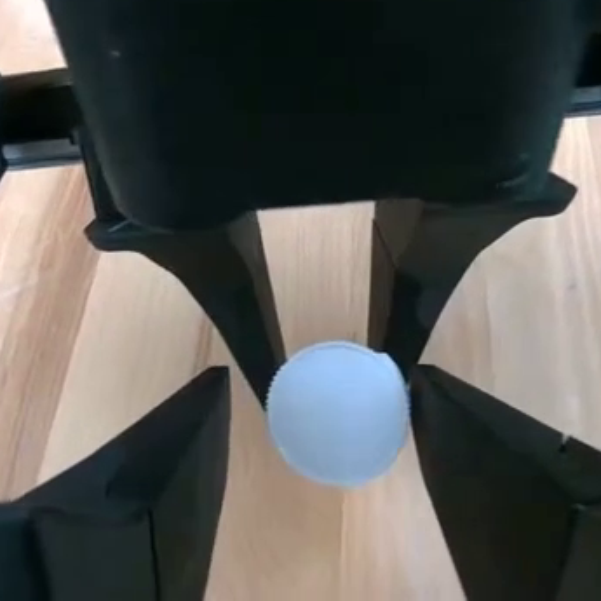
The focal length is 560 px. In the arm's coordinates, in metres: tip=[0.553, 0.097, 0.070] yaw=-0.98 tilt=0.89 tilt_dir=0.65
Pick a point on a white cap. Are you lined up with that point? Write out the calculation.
White cap: pixel (337, 403)
Spot straight below the gripper: (318, 385)
Offset right in the picture ≈ 0.002 m
Offset up in the picture ≈ -0.005 m
Picture right, in the arm's axes = (cos(yaw), sin(yaw)) = (cos(-0.98), sin(-0.98)) = (0.557, -0.830)
Picture up, in the arm's axes = (-sin(yaw), cos(yaw)) = (0.830, 0.557)
Move = offset right * picture right + offset up * picture up = 0.002 * (0.557, -0.830) + (-0.005) * (0.830, 0.557) = (-0.003, -0.004) m
Target = tip + move = (0.553, 0.097) + (-0.003, -0.004) = (0.550, 0.093) m
Distance to move = sqrt((-0.003)^2 + (-0.004)^2) = 0.005 m
Lined up (within 0.02 m)? 0.005 < 0.02, so yes
